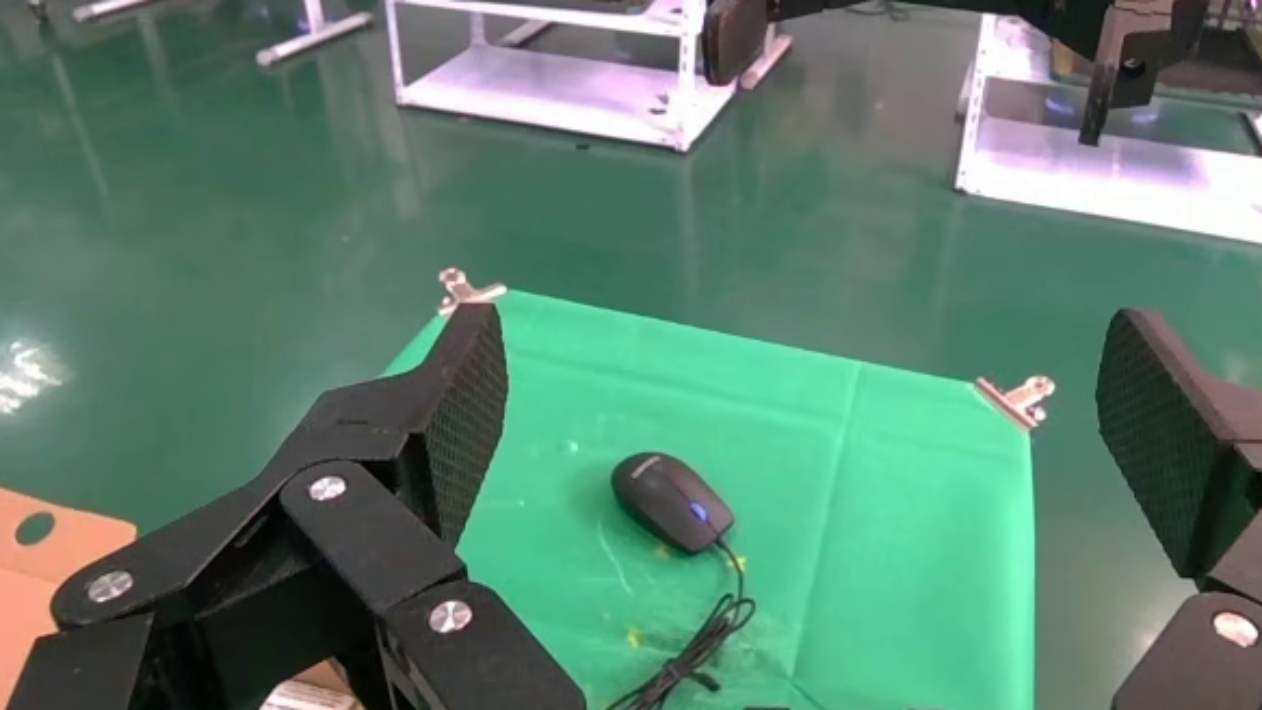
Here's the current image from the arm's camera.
The mouse at [669, 498] — real length? Tell me briefly.
Answer: around 9.5 cm
Would you mind estimating how wide the mouse at [669, 498] is? Tell me briefly.
Answer: Maybe 5.2 cm.
How far off is the mouse at [669, 498] from whoever took this picture? Answer in a sentence.
Answer: That's 70.4 cm.
